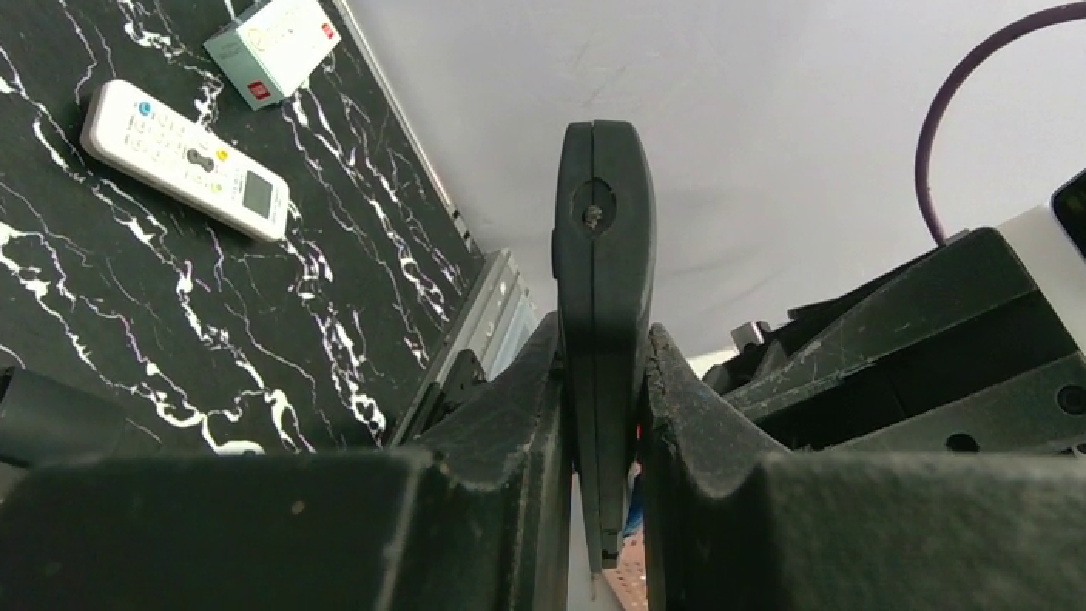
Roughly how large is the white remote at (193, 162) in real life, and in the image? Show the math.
Actual size ≈ 13.1 cm
Edge pixels: (89, 108), (288, 211)
Apparent size = √((288 - 89)² + (211 - 108)²) = 224 px
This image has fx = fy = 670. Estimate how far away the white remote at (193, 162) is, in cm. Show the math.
Depth = focal length · actual size / apparent size = 670 · 13.1 / 224 = 39.2 cm
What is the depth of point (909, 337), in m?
0.189
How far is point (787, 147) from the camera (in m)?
0.738
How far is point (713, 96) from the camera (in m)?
0.716
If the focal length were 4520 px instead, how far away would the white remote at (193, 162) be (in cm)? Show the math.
Depth = focal length · actual size / apparent size = 4520 · 13.1 / 224 = 264.3 cm
